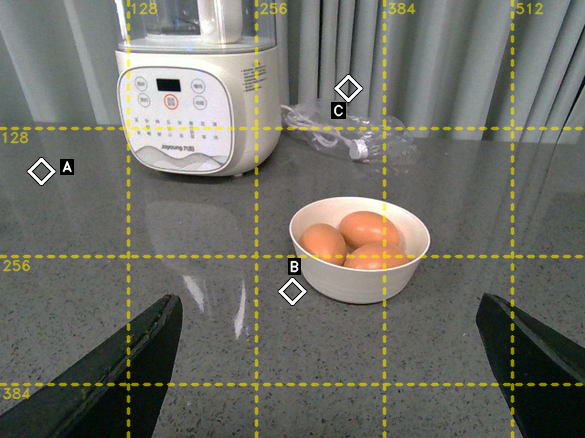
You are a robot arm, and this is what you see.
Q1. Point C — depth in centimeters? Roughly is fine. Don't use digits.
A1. sixty-seven centimetres

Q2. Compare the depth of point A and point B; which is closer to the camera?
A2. point B

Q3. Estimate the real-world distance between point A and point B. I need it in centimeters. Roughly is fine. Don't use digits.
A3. forty-six centimetres

